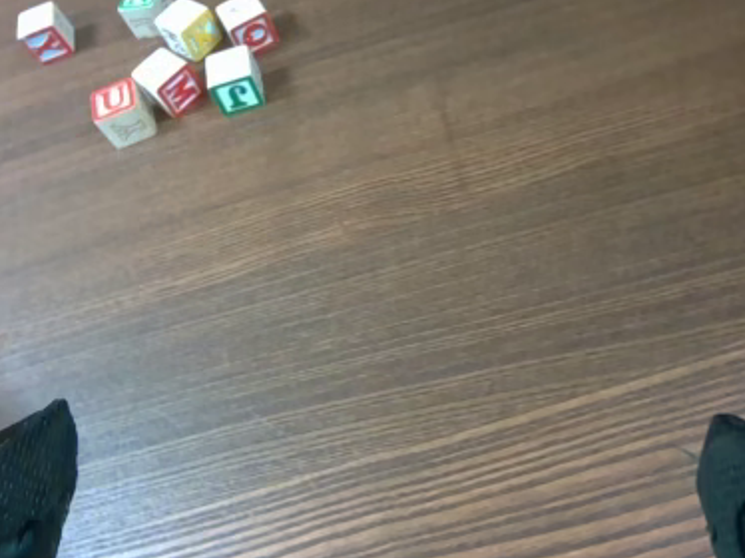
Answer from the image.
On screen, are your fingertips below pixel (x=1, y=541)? No.
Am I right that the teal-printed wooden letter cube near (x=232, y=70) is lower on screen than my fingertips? No.
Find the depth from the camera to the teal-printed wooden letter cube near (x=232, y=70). 425 millimeters.
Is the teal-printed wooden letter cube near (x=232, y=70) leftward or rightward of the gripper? Left.
